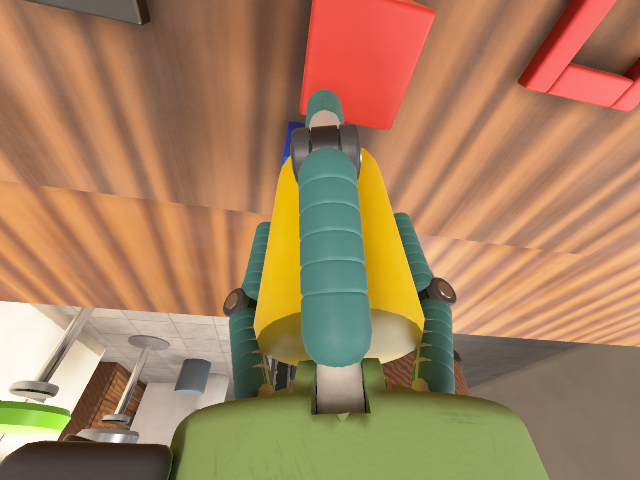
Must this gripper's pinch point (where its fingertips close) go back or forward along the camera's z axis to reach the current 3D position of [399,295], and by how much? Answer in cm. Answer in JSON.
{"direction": "back", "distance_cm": 4.9}

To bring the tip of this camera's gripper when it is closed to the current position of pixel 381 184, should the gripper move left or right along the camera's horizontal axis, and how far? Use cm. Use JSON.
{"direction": "right", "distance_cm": 2.7}

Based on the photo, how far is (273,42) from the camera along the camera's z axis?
0.150 metres

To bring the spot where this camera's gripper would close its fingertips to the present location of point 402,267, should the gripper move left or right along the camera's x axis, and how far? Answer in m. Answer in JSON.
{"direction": "right", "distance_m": 0.025}

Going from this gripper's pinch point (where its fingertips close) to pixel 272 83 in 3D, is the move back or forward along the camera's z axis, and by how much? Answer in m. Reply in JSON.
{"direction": "forward", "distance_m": 0.034}

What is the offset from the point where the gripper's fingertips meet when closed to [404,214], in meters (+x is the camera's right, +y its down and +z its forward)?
(0.042, 0.004, 0.013)

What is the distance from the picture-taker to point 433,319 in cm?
10.4

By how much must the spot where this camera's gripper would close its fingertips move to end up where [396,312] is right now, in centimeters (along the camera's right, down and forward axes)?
(1.8, 4.1, -5.2)

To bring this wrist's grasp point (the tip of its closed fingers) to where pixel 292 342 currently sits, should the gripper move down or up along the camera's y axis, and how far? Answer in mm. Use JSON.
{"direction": "down", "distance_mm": 57}

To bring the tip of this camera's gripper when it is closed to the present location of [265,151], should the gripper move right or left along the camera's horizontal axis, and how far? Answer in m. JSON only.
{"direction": "left", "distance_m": 0.048}

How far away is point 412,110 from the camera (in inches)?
7.02

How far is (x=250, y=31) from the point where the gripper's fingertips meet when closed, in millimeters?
111

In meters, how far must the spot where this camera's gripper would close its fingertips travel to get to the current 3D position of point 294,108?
0.088

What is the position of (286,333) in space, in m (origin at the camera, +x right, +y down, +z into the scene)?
(-0.012, 0.033, 0.090)

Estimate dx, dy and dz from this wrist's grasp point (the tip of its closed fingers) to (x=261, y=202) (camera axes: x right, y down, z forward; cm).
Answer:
(-6.0, -1.6, 10.7)

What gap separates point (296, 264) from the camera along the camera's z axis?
88mm

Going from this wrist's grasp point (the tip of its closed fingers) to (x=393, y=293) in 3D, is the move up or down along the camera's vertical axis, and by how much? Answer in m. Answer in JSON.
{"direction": "down", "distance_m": 0.035}

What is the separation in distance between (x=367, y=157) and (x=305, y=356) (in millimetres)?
104

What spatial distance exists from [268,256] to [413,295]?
5.8 centimetres

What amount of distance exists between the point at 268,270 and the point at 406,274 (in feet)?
0.171
